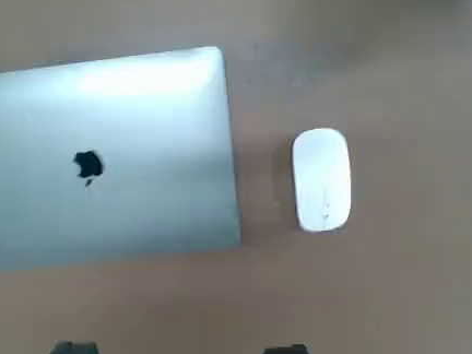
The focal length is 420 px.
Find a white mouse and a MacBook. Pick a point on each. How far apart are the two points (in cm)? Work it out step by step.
White mouse: at (320, 178), depth ≈ 45.2 cm
MacBook: at (87, 120), depth ≈ 43.7 cm
Gap across the image ≈ 25.2 cm
Depth gap = 45.2 - 43.7 = 1.5 cm
Total distance = √(gap across the image² + depth gap²) = √(25.2² + 1.5²) = 25.2 cm
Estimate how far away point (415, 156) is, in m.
0.46
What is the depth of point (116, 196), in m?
0.46
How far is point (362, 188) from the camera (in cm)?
46.7
